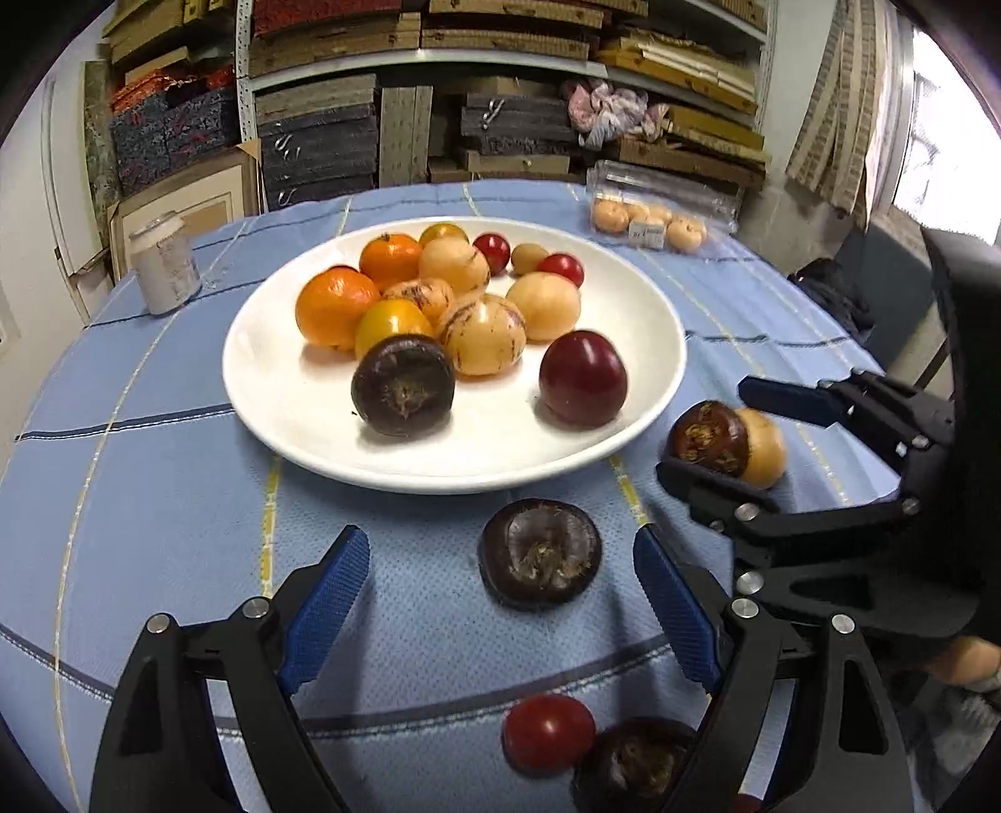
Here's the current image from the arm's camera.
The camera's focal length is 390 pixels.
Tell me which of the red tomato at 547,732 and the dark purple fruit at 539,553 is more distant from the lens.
The dark purple fruit

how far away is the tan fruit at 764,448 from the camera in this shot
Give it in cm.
15.2 centimeters

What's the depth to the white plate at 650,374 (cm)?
18.1 centimeters

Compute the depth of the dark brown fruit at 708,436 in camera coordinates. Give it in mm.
152 millimeters

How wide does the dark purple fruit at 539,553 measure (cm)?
4.2 centimeters

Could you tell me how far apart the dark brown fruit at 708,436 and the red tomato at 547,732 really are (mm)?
133 millimeters

